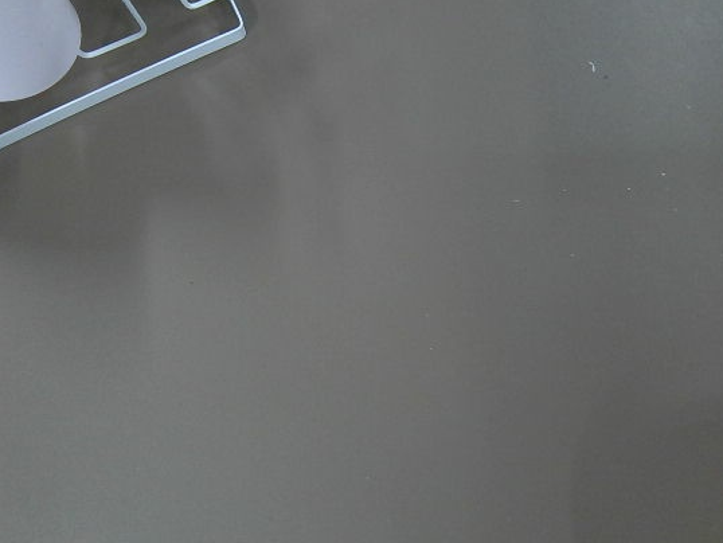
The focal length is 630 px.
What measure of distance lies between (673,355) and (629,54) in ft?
0.658

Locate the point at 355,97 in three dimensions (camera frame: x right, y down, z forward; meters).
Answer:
(-0.004, -0.114, 0.406)

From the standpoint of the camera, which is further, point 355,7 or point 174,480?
point 355,7

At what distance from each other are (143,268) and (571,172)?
0.925ft

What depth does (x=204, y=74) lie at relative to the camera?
15.85 inches

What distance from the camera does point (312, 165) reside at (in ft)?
1.316

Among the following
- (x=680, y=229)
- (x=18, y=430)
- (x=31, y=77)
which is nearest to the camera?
(x=31, y=77)

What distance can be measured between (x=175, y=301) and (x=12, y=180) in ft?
0.423

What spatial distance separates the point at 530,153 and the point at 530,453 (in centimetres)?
19.1

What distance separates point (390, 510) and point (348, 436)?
2.01 inches

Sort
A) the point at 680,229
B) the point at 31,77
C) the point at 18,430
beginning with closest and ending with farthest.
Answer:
1. the point at 31,77
2. the point at 18,430
3. the point at 680,229

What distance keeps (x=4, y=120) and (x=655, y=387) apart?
0.447m

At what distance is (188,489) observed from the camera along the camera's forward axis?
0.382m

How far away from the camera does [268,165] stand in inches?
15.74

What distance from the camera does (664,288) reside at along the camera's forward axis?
405mm

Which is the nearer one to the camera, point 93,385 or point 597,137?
point 93,385

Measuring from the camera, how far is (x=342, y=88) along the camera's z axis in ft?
1.332

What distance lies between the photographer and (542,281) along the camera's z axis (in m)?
0.402

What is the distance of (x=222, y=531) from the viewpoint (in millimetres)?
381

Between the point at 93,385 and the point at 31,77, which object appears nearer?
the point at 31,77

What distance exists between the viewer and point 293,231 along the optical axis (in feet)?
1.303

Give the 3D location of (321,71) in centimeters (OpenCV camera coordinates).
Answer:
(-2.6, -13.1, 40.6)

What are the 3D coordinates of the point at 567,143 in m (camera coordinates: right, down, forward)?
(0.135, -0.084, 0.410)
